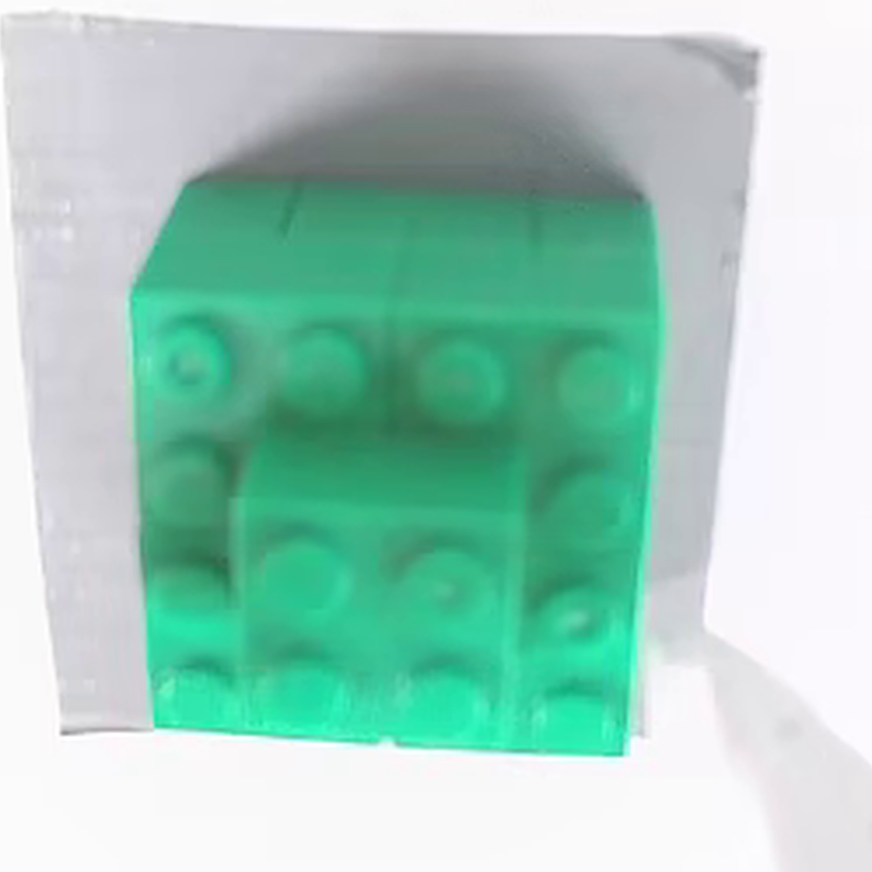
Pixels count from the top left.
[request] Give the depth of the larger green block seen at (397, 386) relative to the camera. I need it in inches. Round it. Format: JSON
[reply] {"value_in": 4}
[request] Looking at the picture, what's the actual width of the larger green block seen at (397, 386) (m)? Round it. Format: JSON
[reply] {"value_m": 0.03}
